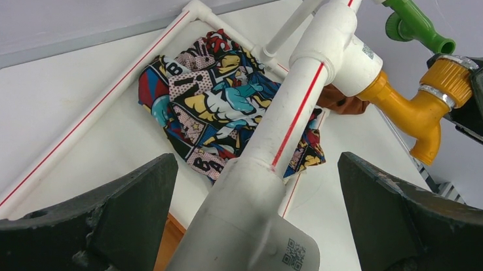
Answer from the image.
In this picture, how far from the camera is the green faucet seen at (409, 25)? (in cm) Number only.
31.5
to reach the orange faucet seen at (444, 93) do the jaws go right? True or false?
true
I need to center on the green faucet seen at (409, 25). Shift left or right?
right
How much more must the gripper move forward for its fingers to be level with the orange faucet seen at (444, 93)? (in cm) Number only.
8.1
